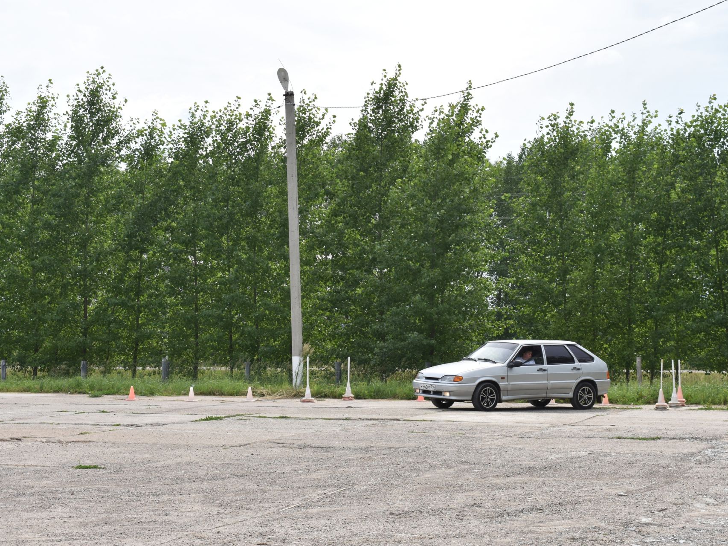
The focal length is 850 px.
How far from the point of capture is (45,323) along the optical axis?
38.9m

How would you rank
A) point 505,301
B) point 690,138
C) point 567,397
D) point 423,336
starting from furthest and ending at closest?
point 505,301
point 690,138
point 423,336
point 567,397

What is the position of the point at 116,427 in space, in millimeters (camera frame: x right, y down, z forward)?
(-4616, 2881, 15995)

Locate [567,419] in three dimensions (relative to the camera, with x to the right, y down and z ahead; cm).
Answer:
(421, 301, 1758)

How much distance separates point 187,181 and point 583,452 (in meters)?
30.1

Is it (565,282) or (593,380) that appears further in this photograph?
(565,282)

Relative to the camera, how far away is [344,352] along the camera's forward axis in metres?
33.9

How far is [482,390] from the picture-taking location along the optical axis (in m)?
19.6

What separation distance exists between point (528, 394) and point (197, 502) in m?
12.6

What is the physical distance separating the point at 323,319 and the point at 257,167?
771cm

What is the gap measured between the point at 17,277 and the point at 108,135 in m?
7.75

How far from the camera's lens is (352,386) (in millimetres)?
25773

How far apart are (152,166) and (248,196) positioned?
231 inches

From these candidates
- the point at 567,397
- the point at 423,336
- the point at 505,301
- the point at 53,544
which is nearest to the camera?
the point at 53,544

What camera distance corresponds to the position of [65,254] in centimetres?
3941

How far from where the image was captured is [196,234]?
37855 mm

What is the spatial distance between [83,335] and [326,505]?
3333 cm

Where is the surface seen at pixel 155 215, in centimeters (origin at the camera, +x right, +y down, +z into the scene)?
(-951, -264, 3913)

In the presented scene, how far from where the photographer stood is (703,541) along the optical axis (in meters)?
6.66

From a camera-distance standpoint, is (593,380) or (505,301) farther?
(505,301)

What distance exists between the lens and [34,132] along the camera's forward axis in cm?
4169

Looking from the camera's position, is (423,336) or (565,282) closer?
(423,336)

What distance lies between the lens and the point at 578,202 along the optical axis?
3868cm
